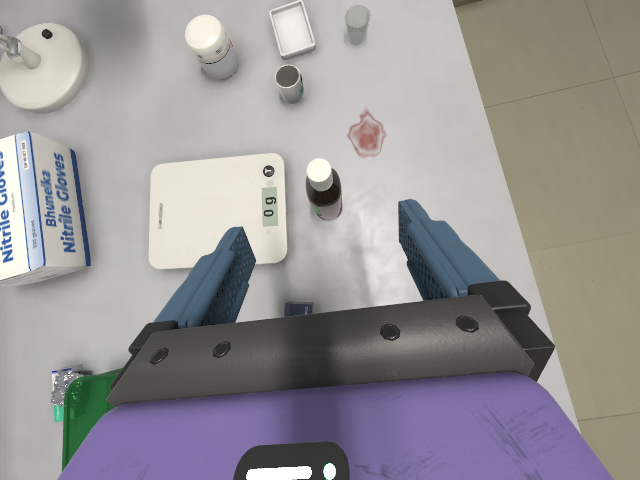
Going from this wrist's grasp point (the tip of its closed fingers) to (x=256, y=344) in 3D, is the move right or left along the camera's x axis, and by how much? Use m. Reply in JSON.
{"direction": "left", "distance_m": 0.018}

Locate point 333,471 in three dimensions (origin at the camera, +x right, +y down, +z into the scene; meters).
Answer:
(0.002, 0.036, 0.038)

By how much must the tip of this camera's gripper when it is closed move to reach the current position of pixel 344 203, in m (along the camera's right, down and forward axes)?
(0.036, -0.052, 0.217)

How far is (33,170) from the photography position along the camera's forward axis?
356 mm

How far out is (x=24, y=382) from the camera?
393mm

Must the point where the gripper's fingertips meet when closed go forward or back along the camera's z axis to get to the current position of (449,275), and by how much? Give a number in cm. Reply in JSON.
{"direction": "back", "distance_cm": 6.9}

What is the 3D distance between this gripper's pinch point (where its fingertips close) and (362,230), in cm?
21.9

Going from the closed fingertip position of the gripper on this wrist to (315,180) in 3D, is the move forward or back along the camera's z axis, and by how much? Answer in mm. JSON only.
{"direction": "forward", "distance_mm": 82}

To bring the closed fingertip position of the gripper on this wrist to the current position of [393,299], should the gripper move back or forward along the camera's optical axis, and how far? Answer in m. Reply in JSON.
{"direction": "forward", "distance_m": 0.195}

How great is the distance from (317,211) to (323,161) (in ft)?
0.29

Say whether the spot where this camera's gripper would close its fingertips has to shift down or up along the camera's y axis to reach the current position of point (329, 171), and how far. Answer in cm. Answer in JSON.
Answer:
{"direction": "up", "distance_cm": 6.2}

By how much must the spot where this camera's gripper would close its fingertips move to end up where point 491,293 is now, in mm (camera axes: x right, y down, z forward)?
(50, 20, -81)

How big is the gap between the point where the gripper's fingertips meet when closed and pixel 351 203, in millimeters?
227

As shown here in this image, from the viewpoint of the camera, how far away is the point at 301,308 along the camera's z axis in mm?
341

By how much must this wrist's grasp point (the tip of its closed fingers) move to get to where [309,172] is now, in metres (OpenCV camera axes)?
(-0.011, -0.062, 0.084)

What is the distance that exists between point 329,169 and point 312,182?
2.1cm

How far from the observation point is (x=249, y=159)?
14.73 inches

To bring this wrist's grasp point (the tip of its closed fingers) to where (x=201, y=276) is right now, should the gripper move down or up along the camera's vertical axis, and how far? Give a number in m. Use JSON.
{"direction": "down", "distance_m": 0.021}

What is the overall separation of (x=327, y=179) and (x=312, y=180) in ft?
0.05

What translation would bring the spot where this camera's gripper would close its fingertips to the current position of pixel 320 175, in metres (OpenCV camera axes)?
(-0.001, -0.059, 0.082)
